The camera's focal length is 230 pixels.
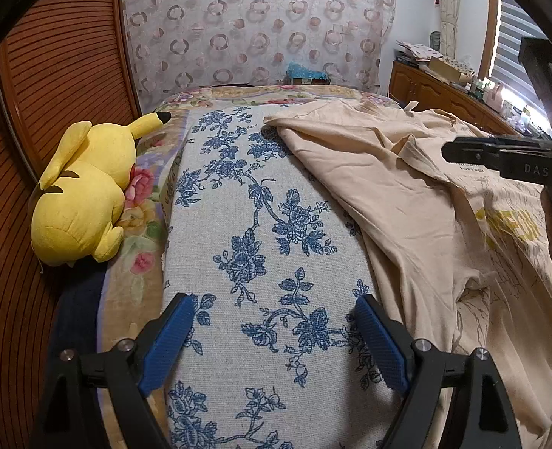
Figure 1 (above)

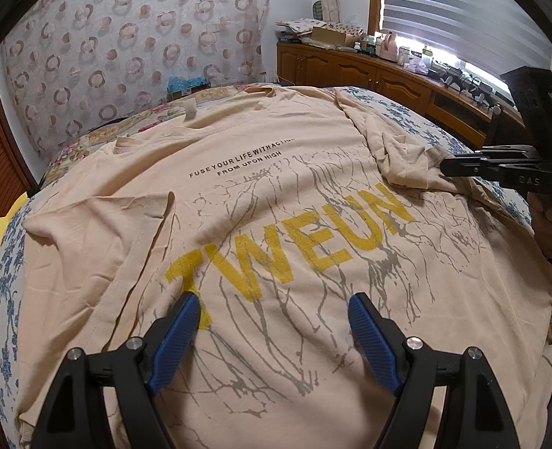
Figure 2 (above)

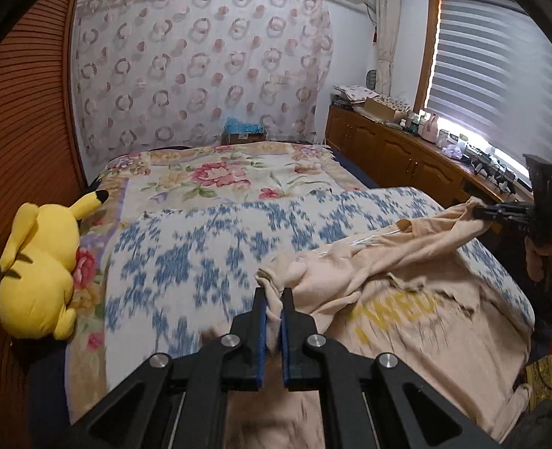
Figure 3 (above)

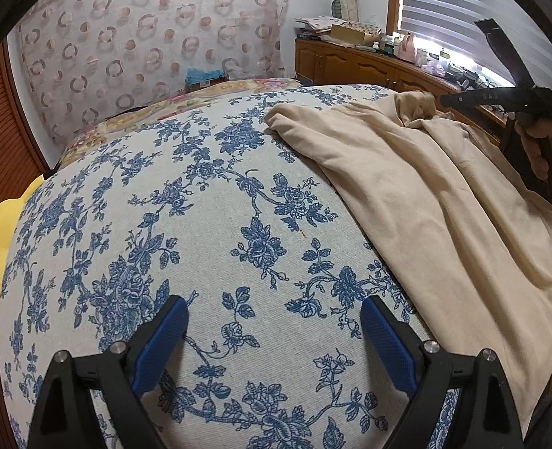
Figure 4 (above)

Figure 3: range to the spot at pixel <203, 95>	1680 mm
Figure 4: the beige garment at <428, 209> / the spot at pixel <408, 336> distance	122 mm
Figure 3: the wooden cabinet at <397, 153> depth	1524 mm
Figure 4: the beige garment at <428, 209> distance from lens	157 mm
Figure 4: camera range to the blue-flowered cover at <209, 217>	160 mm
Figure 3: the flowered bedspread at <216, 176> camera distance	1072 mm
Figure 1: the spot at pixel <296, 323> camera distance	112 mm
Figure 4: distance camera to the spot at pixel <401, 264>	129 mm
